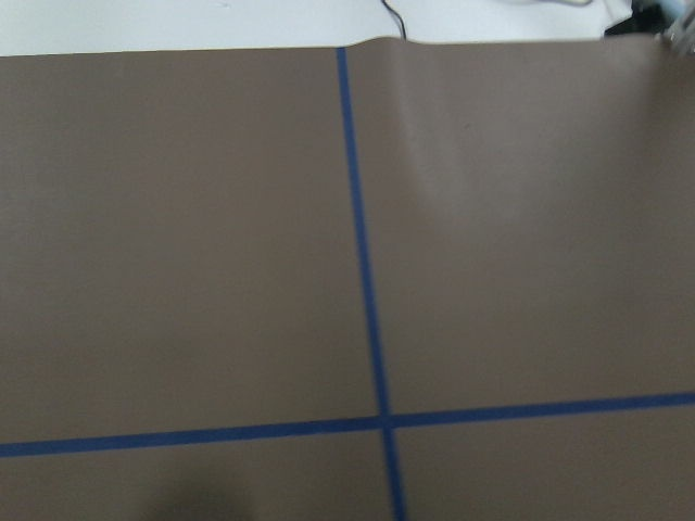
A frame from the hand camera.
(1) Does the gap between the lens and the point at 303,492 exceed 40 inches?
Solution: No
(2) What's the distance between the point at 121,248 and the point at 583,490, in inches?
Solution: Roughly 16.5 inches
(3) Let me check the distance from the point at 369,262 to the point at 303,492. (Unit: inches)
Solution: Roughly 7.6 inches
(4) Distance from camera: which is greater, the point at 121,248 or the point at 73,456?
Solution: The point at 121,248
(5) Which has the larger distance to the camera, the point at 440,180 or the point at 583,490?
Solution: The point at 440,180
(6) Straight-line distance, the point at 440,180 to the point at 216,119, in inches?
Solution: Roughly 9.0 inches
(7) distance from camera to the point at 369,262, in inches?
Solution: Roughly 17.5 inches
